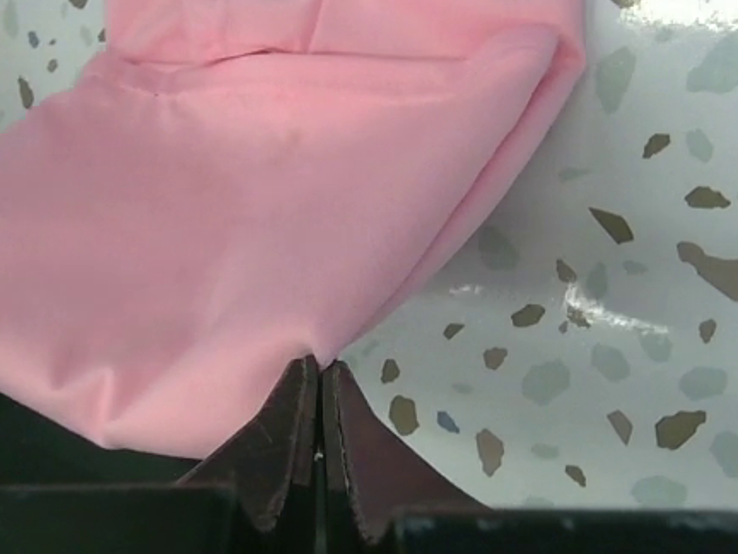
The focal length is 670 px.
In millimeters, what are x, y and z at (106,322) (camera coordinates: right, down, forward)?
(-83, 14, 207)

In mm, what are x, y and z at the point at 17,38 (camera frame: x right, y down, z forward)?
(-200, -136, 372)

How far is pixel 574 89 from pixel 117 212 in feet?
0.578

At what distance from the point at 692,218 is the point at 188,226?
179 mm

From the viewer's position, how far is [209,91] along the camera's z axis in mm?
294

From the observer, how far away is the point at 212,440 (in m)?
0.169

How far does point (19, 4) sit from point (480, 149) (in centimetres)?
29.8

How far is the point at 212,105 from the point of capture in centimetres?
29.2

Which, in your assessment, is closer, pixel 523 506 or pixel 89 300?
pixel 523 506

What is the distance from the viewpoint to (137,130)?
0.954 feet

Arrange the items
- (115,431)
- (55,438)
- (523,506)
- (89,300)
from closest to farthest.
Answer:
(523,506) → (115,431) → (89,300) → (55,438)

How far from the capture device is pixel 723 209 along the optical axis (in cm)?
23.6

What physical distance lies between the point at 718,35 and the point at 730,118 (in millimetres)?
28

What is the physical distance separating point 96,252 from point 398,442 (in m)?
0.174

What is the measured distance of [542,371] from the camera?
0.274m

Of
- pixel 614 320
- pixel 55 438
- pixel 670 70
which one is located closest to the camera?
pixel 670 70

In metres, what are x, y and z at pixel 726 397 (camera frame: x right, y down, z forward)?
(0.128, 0.043, 0.246)

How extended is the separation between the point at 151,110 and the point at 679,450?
0.260 meters

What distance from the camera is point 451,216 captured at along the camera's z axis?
8.28 inches

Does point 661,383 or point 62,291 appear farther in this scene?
point 661,383

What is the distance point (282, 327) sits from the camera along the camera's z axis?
6.34 inches

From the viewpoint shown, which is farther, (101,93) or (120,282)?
(101,93)

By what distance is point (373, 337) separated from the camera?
1.001 ft
